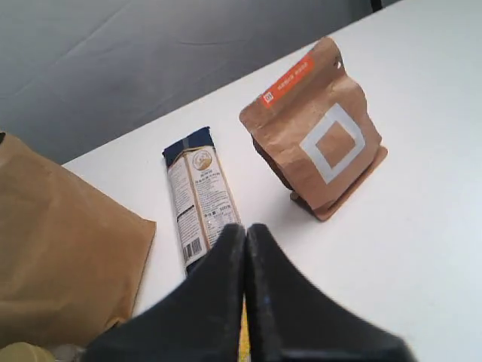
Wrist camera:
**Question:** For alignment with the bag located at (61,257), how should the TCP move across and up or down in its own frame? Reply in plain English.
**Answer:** Move 18.0 cm left and 14.6 cm down.

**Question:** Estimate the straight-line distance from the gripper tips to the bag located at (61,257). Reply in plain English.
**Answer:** Around 32.3 cm to the bag located at (61,257).

